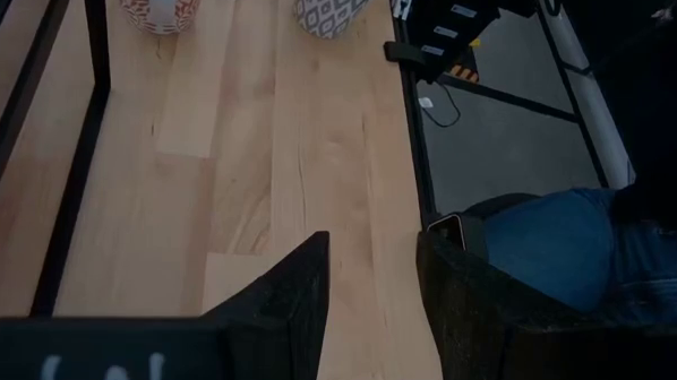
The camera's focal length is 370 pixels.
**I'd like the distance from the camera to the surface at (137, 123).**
298mm

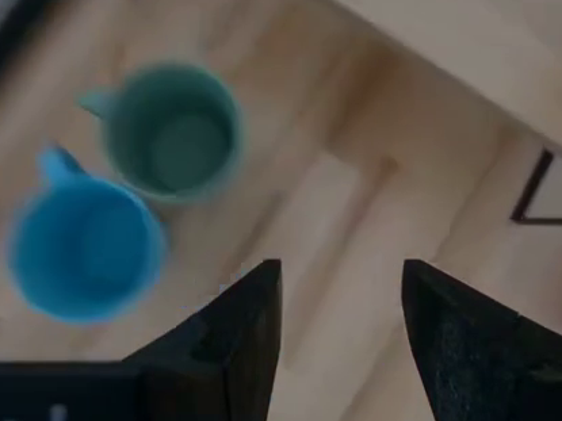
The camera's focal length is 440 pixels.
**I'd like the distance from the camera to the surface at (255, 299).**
82mm

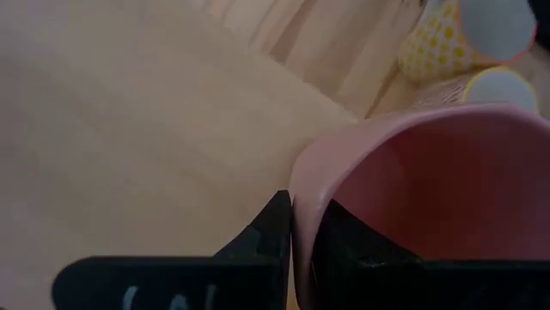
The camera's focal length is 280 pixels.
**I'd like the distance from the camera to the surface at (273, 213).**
84mm

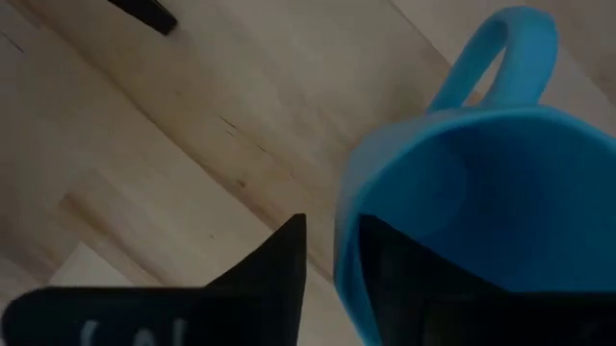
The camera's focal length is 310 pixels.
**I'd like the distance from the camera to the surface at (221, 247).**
199mm

